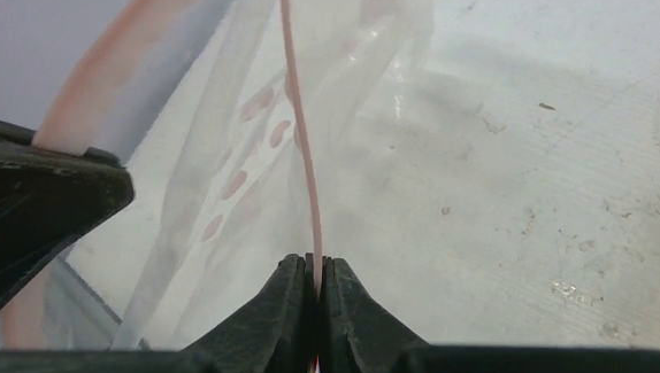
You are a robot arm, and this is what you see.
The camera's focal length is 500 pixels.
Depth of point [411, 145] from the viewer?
About 0.422 meters.
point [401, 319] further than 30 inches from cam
No.
